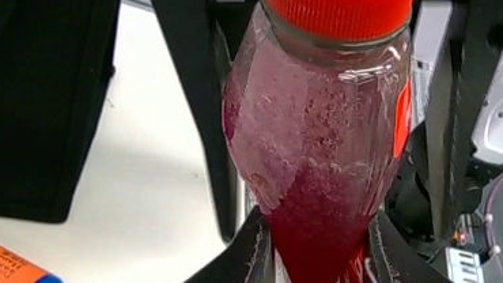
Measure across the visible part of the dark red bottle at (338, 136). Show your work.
Physical size: about 3.5 cm
Endpoints: (225, 128), (404, 141)
Size in the image = sqrt((404 - 225)^2 + (141 - 128)^2) = 179 px
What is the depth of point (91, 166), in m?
0.513
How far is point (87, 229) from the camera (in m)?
0.470
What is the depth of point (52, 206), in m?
0.459
